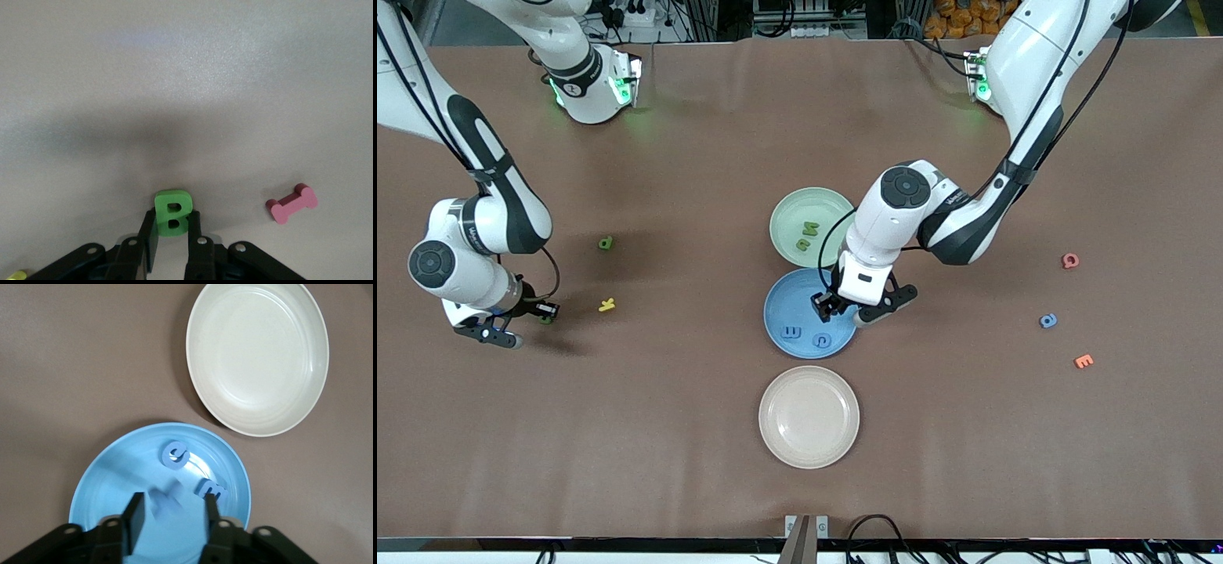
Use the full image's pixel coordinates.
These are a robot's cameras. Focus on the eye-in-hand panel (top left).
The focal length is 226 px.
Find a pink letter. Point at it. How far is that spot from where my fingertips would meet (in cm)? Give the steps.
Where the fingertips would meet: at (172, 223), depth ~ 16.4 cm
Pink letter: at (291, 203), depth ~ 15.1 cm
Ahead = object depth - fingertip depth = 15.1 - 16.4 = -1.3 cm
Right of the fingertips ~ 8.1 cm
Down from the fingertips ~ -1.7 cm
Total distance = sqrt(ahead**2 + right**2 + down**2) = sqrt((-1.3)**2 + 8.1**2 + (-1.7)**2) = 8.4 cm
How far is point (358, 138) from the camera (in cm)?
15.4
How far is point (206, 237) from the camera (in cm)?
11.8
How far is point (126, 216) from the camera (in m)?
0.155
